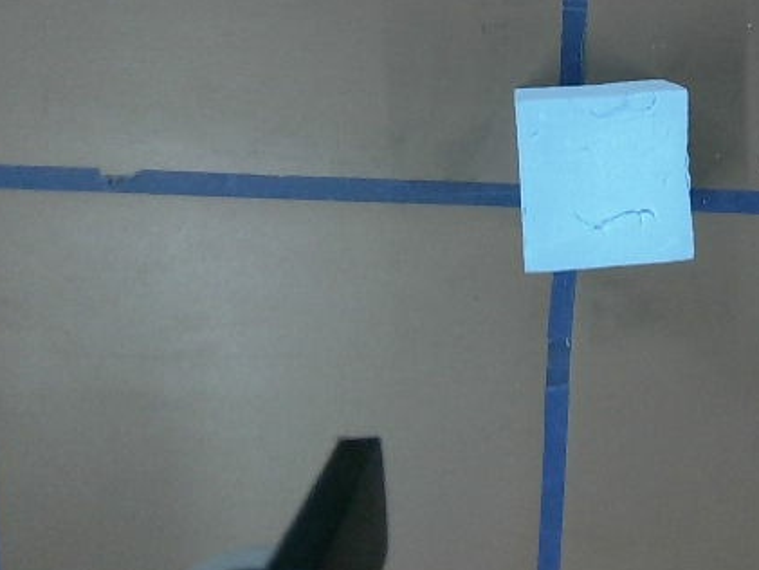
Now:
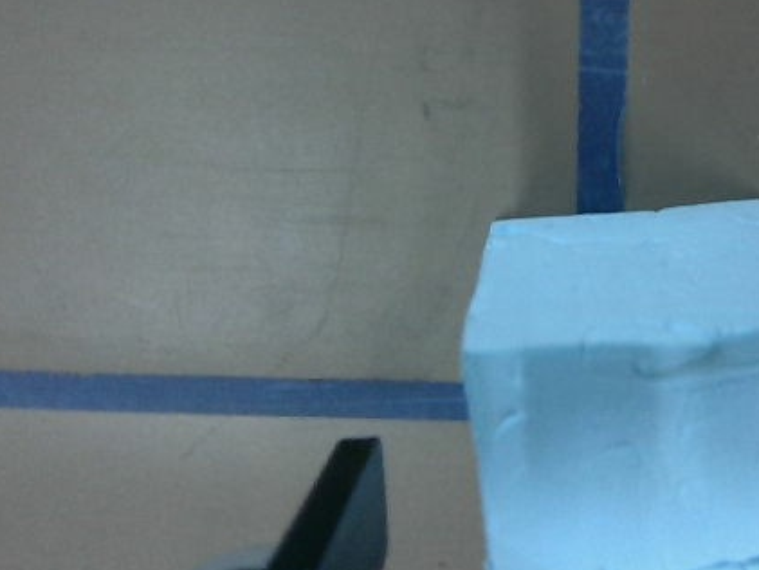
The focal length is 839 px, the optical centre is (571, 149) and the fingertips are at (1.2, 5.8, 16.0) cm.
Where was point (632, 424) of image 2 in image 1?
[589, 139]
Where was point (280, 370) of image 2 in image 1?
[395, 175]
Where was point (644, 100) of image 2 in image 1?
[596, 24]
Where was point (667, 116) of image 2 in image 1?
[607, 34]
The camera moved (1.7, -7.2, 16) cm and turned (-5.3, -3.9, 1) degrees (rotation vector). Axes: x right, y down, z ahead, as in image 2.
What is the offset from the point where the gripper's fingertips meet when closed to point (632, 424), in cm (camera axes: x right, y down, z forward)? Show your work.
Match in image 1: (589, 139)
Lens distortion: small
With the camera's turn undone = (589, 139) rotated by (5.3, 3.9, -1) degrees = (646, 60)
Parallax in y = 60 - 424 = -364 px
Pixels from centre = 60 - 149 = -89 px
Depth = (focal length · move down - pixels from centre · move ahead) / parallax = (839 · (-7.2) - (-89) · 16) / (-364) = (-6040.8 - (-1424)) / (-364) = -4616.8 / (-364) = 12.7 cm
Right of the camera = (x - centre x) · depth / focal length = (632 - 571) · 12.7 / 839 = 0.9 cm
Down from the camera = (y - centre y) · depth / focal length = (424 - 149) · 12.7 / 839 = 4.2 cm
Offset = (right, down, depth) - fingertips = (0.9, 4.2, 12.7) - (1.2, 5.8, 16.0) = (-0.3, -1.6, -3.3) cm
Between the fingers? no
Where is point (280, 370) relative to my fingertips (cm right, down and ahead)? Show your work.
Match in image 1: (395, 175)
Lens distortion: small
With the camera's turn undone = (395, 175) rotated by (5.3, 3.9, -1) degrees = (454, 100)
Parallax in y = 100 - 370 = -270 px
Pixels from centre = 100 - 149 = -49 px
Depth = (focal length · move down - pixels from centre · move ahead) / parallax = (839 · (-7.2) - (-49) · 16) / (-270) = (-6040.8 - (-784)) / (-270) = -5256.8 / (-270) = 19.5 cm
Right of the camera = (x - centre x) · depth / focal length = (280 - 571) · 19.5 / 839 = -6.8 cm
Down from the camera = (y - centre y) · depth / focal length = (370 - 149) · 19.5 / 839 = 5.1 cm
Offset = (right, down, depth) - fingertips = (-6.8, 5.1, 19.5) - (1.2, 5.8, 16.0) = (-8.0, -0.7, 3.5) cm
Between the fingers? no
